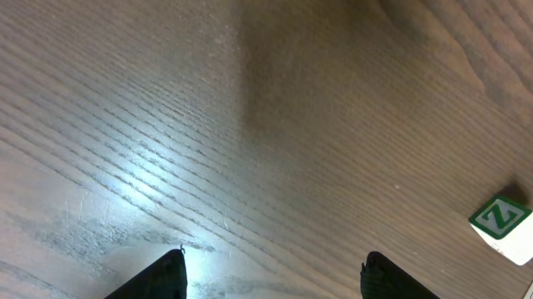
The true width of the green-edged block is 1 inch.
